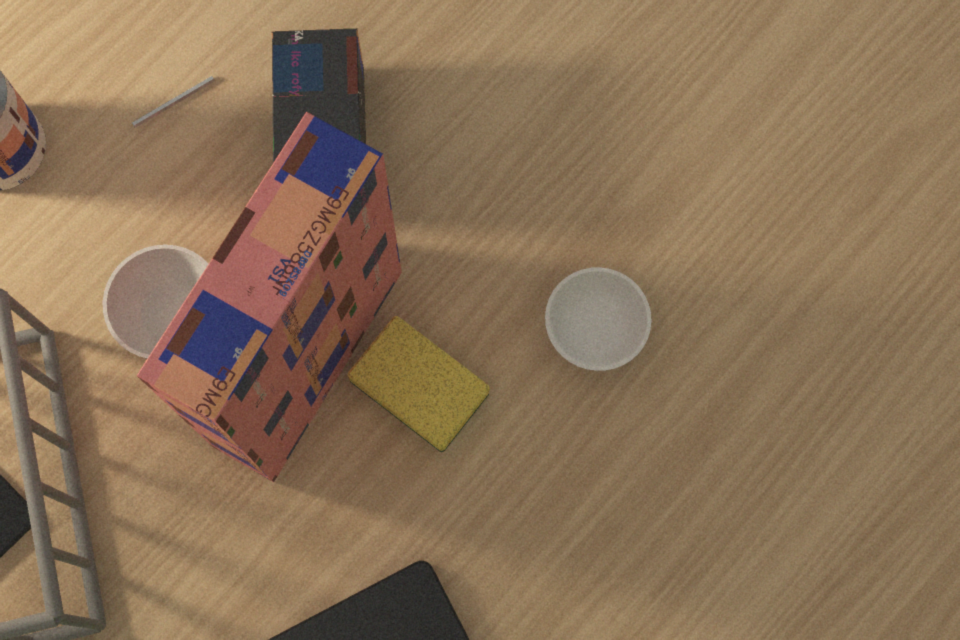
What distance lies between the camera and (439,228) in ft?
3.79

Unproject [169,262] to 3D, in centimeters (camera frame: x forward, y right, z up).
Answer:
(112.6, -23.8, 4.4)

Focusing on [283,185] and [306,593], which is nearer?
[283,185]

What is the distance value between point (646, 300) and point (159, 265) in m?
0.37

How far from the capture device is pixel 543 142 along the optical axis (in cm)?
117.2

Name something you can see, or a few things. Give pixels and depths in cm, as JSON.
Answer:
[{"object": "bowl", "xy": [598, 319], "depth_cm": 113.3}]

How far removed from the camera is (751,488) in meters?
1.11

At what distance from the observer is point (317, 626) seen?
1.07 m

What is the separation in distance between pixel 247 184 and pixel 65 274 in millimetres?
157

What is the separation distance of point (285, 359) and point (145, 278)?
24.7 cm

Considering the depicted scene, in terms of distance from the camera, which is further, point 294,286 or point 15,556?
point 15,556

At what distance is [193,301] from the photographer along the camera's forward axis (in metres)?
0.86

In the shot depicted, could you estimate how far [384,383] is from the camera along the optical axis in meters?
1.10

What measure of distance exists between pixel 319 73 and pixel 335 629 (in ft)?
1.35

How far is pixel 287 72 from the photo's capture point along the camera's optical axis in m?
1.10

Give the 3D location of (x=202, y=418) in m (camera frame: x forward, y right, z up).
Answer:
(0.881, -0.166, -0.059)

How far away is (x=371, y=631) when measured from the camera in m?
1.07

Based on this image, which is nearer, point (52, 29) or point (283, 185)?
point (283, 185)
